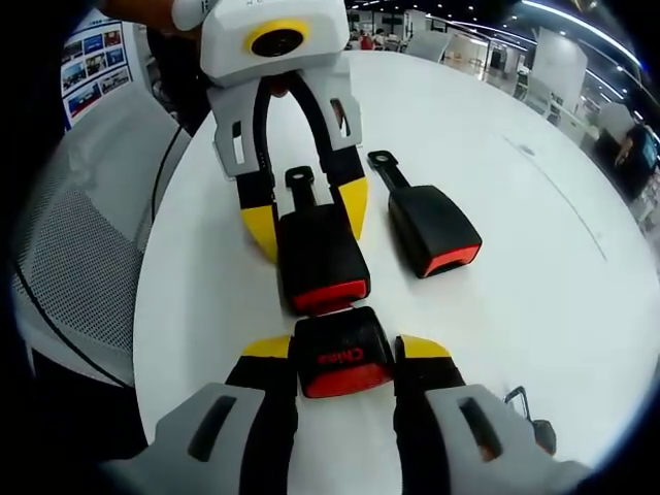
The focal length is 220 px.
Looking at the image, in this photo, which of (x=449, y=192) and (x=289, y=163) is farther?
(x=289, y=163)

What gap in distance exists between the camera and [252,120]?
0.372 ft

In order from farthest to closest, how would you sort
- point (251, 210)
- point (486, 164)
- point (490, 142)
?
point (490, 142) > point (486, 164) > point (251, 210)

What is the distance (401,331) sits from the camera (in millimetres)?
128

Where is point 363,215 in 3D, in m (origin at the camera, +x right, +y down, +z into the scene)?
(0.021, -0.021, 0.161)

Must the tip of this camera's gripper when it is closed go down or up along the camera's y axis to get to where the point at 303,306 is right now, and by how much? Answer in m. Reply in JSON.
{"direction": "up", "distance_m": 0.024}

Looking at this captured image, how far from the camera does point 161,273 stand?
160mm

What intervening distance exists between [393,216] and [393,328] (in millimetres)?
88

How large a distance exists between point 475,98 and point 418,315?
2.195 feet

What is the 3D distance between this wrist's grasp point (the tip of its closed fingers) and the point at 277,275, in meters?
0.067

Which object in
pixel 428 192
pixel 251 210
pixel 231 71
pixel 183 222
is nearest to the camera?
pixel 231 71

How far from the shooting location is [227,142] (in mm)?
116

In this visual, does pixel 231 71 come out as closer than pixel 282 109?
Yes

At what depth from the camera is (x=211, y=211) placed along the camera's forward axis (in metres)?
0.201

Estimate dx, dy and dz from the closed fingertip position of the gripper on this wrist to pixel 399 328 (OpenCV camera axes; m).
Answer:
(0.038, -0.006, 0.004)

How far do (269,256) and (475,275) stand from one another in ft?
0.529

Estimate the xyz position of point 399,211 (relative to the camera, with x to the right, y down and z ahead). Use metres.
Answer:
(0.048, -0.023, 0.158)

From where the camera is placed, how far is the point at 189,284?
15.4 centimetres

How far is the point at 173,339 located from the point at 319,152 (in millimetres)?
186

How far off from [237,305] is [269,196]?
0.082 meters

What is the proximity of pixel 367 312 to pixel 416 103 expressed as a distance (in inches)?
16.78

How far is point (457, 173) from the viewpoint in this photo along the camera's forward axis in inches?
8.50

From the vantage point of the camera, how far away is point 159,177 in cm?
27.7

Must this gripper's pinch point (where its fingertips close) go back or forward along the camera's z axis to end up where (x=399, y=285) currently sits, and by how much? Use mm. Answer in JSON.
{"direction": "forward", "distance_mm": 21}

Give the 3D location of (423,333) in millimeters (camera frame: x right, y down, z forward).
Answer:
(58, 59, 126)

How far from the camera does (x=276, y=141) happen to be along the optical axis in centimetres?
27.3

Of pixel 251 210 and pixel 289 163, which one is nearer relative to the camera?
pixel 251 210
